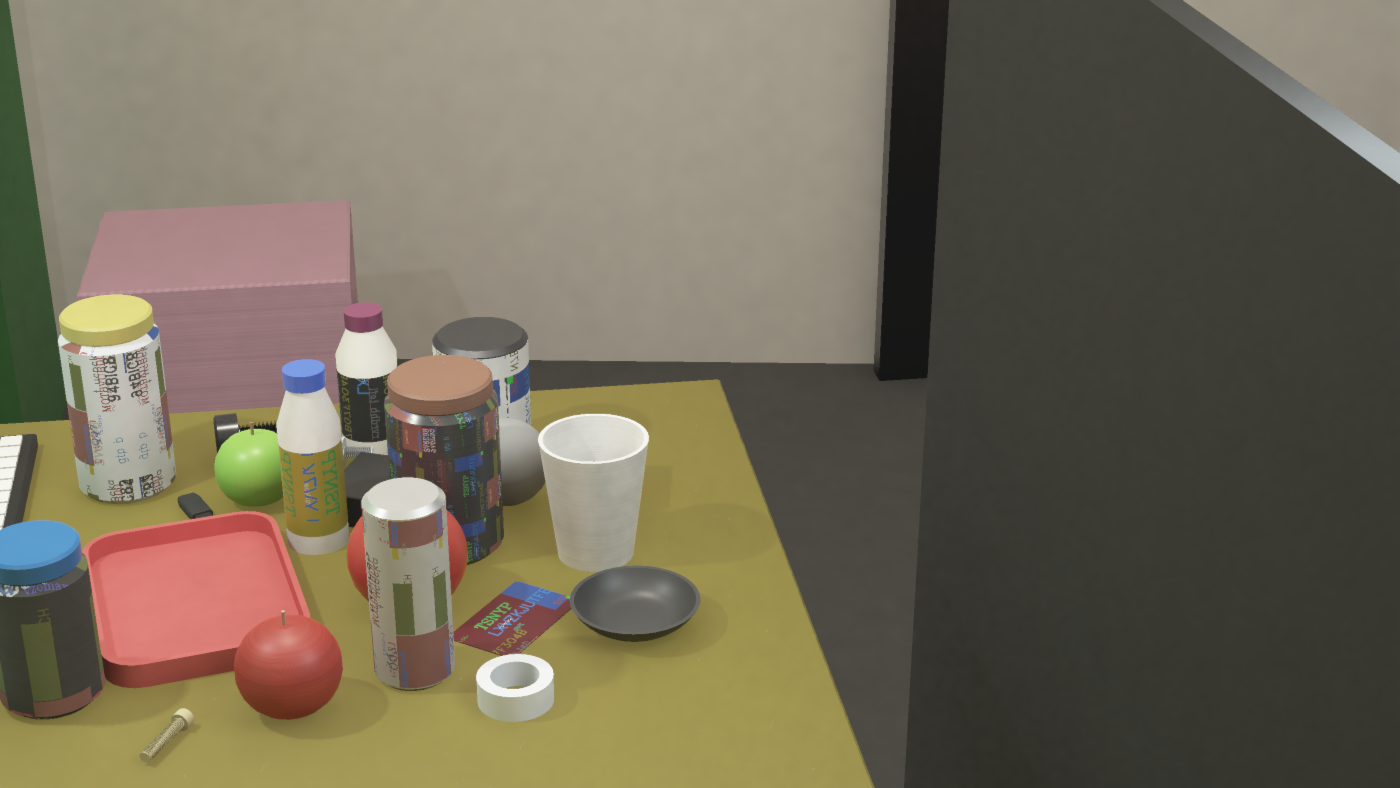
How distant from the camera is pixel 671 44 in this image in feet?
12.224

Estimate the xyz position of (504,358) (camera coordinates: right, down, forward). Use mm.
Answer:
(-149, -27, 1550)

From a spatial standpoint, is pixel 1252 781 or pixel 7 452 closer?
pixel 1252 781

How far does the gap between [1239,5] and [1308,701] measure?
283.3cm

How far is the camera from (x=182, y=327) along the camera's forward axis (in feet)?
9.338

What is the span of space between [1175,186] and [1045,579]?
39.7 centimetres

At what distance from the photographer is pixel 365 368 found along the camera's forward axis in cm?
158.8

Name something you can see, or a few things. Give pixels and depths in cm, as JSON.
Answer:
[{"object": "bowl", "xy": [635, 602], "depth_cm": 142.0}, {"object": "jar", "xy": [47, 622], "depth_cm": 126.2}]

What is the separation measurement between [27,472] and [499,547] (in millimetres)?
384

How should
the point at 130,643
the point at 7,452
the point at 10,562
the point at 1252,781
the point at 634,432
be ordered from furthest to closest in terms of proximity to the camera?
the point at 7,452
the point at 634,432
the point at 130,643
the point at 10,562
the point at 1252,781

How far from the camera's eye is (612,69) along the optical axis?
3.748 metres

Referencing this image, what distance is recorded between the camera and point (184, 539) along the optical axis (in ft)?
4.910

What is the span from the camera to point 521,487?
1522mm

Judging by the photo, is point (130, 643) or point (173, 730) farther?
point (130, 643)

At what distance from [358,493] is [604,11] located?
2.319 metres

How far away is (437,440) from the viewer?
1418mm

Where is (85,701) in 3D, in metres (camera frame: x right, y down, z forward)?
(-0.393, 0.197, 1.300)

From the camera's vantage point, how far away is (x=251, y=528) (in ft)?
4.951
